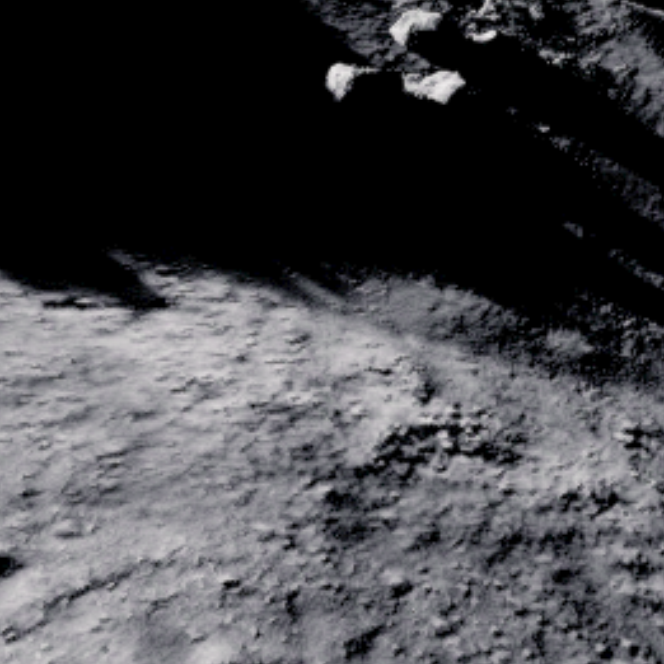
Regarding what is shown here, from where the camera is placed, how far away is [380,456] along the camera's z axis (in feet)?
55.4

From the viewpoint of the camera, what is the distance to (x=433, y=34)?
38.5 m

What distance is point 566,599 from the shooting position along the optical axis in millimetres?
15499

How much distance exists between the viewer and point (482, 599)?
1447cm

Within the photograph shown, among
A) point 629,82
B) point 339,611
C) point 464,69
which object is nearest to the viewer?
point 339,611

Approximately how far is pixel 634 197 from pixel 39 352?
27853 millimetres

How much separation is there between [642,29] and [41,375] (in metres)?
41.8

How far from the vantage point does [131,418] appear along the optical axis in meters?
14.8

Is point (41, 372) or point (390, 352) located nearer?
point (41, 372)

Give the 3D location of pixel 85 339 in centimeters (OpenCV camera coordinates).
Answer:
(-504, 10, 1634)

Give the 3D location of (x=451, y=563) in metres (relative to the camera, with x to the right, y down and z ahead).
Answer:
(1.87, 3.66, 14.93)

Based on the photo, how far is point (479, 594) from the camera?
14553 millimetres

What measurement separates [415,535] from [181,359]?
5.63 metres

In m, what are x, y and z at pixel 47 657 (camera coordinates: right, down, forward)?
(-3.45, 3.76, 10.30)

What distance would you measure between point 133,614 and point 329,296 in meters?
12.8

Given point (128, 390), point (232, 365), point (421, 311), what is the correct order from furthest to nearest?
point (421, 311) → point (232, 365) → point (128, 390)

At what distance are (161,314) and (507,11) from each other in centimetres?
3335

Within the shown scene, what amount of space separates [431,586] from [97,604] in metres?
5.46

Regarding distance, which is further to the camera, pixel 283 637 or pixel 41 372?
pixel 41 372

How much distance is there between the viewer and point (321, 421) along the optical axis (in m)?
17.1

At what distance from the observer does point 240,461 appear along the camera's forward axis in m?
14.9

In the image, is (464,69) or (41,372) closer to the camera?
(41,372)

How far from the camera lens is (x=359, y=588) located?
44.0 ft
